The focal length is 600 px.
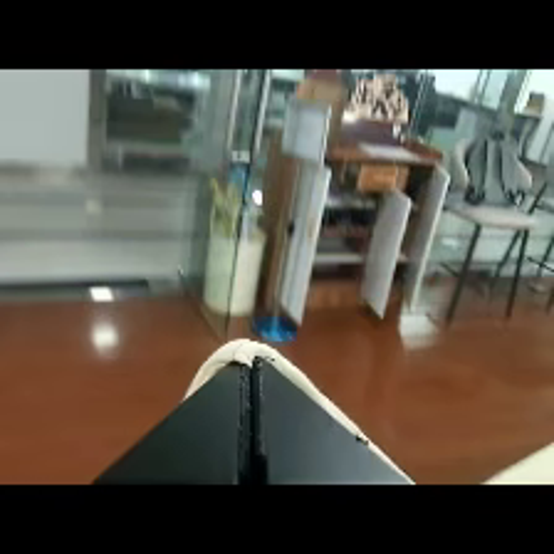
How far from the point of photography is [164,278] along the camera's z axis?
3.346 meters

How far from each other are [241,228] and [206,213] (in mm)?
270

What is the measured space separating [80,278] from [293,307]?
1128 mm

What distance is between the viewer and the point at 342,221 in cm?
335.0

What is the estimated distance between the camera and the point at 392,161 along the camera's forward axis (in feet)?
10.448

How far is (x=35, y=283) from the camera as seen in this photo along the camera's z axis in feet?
9.901

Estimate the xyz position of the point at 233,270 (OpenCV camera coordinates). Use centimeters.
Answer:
(-12.4, -8.0, 302.9)

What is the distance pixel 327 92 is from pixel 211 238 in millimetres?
939

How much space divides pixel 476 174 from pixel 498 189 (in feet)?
0.524

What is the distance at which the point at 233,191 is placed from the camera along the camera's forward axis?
9.702ft

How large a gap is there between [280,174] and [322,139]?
299 mm

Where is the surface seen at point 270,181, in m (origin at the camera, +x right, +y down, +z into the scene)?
(0.065, -0.536, 3.041)

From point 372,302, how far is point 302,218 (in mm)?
816

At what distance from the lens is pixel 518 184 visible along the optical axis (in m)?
3.502

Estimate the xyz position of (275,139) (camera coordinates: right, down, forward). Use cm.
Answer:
(8.9, -73.7, 297.8)

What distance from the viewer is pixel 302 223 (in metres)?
2.929

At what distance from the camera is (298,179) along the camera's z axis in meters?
2.913

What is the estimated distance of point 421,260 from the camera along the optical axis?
3.441 metres
